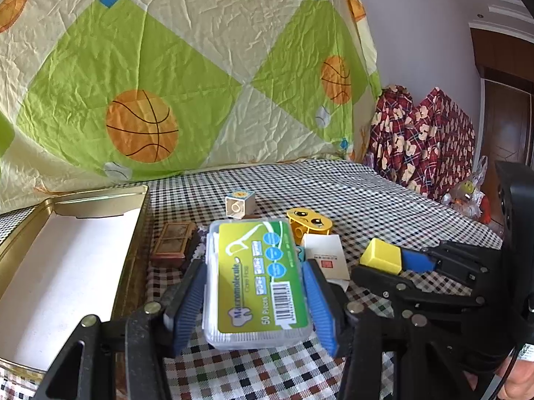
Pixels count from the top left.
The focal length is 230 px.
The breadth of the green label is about 0.042 metres.
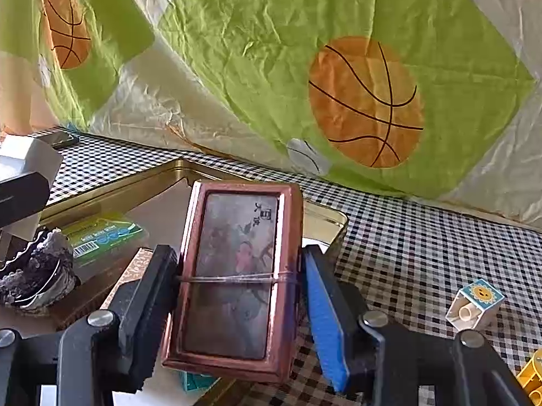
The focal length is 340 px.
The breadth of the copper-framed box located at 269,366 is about 0.039 metres.
